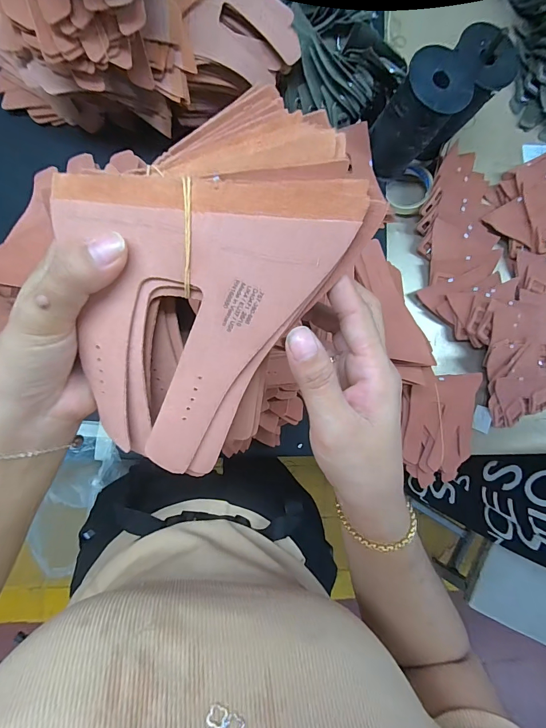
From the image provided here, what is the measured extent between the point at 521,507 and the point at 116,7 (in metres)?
1.017

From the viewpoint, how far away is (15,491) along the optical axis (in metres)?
0.212

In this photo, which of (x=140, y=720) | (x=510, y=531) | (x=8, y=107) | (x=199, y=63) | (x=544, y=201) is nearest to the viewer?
(x=140, y=720)

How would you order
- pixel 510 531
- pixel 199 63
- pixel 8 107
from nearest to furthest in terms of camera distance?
pixel 199 63, pixel 8 107, pixel 510 531

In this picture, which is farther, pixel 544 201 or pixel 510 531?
pixel 510 531

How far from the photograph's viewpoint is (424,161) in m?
0.674

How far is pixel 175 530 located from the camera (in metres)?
0.333

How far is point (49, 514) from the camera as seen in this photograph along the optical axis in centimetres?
68.5

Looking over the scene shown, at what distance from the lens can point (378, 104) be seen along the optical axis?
0.601 m

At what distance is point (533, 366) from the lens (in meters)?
0.662

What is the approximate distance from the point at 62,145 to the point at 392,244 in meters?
0.602

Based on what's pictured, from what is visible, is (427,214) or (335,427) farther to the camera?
(427,214)

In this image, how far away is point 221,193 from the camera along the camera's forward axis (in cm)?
16.4

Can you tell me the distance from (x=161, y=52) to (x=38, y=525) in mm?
792

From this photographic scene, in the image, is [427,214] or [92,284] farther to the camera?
[427,214]

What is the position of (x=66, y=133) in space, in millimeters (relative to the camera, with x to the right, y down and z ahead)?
(-334, -373, 567)

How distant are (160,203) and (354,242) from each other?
3.85 inches

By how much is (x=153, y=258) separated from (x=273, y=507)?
0.373 meters

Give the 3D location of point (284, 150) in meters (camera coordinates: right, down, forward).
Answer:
(0.006, -0.109, 0.178)

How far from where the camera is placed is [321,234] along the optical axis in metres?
0.171

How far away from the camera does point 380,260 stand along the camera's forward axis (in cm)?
49.5

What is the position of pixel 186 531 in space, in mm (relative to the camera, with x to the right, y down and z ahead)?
(-81, 158, 328)

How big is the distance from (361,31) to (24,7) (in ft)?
1.407
